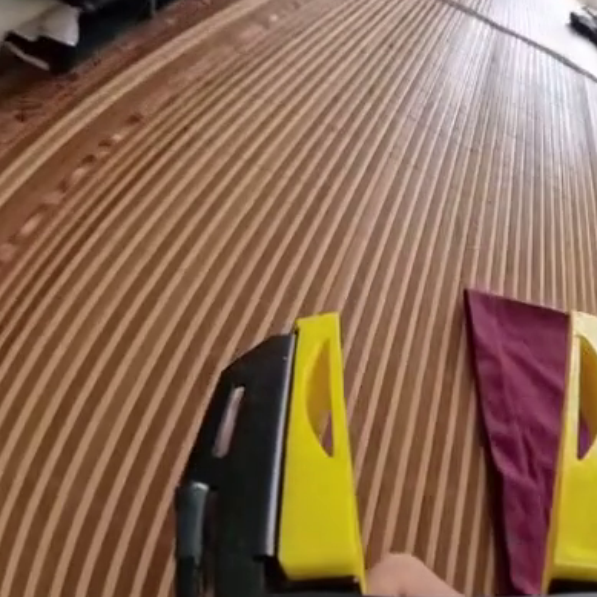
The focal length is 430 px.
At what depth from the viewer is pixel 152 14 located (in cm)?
52.8

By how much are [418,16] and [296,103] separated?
0.43 metres

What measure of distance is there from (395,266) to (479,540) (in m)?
0.23

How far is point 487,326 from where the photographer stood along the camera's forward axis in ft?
1.11

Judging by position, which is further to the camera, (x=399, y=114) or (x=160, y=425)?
(x=399, y=114)

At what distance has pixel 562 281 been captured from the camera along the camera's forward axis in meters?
0.39

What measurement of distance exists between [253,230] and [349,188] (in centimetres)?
10.7

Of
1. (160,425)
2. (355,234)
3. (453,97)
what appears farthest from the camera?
(453,97)

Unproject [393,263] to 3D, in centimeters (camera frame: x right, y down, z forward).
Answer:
(8.2, -3.1, 37.0)

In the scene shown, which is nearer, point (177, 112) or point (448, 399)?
point (448, 399)

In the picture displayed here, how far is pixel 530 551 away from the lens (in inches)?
9.35

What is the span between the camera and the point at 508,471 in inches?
10.60

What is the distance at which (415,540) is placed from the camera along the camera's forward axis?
24.5cm

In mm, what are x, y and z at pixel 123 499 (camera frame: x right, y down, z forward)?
(-113, 116, 245)

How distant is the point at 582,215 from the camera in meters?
0.46

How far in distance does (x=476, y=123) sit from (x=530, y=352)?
0.34 meters

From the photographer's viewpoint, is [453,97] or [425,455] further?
[453,97]

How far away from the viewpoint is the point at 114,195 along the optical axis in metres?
0.37

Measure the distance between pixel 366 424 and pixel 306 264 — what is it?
0.14 meters

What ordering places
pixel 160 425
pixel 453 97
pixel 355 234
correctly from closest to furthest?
1. pixel 160 425
2. pixel 355 234
3. pixel 453 97

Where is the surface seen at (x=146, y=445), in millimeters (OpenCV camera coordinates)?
(-100, 89, 264)

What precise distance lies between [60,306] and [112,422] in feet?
0.32

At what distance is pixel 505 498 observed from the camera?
259 millimetres
